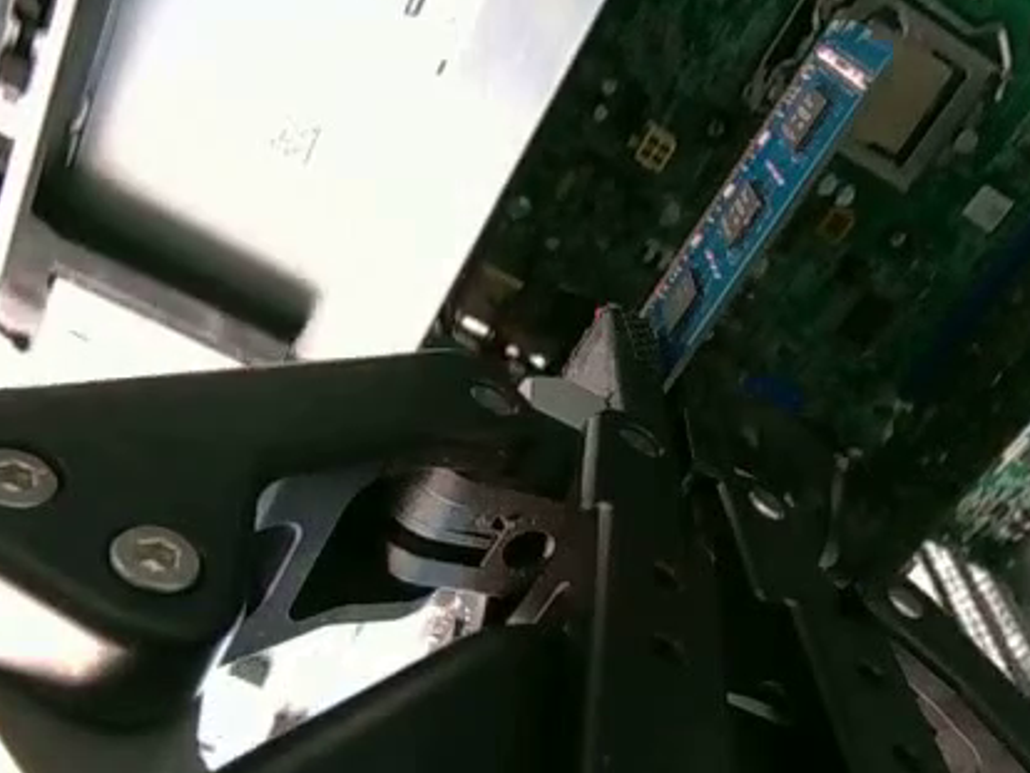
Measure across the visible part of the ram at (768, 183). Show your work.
Actual size ~ 5.6 cm
Opposite edges: (665, 343), (869, 29)
Apparent size = sqrt((869 - 665)**2 + (343 - 29)**2) = 374 px
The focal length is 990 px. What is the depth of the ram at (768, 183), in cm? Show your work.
Depth = focal length * actual size / apparent size = 990 * 5.6 / 374 = 14.8 cm
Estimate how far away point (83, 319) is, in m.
0.196
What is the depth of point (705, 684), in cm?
8.5
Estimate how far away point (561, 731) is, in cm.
8.0
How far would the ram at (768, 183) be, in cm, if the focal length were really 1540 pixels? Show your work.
Depth = focal length * actual size / apparent size = 1540 * 5.6 / 374 = 23.1 cm
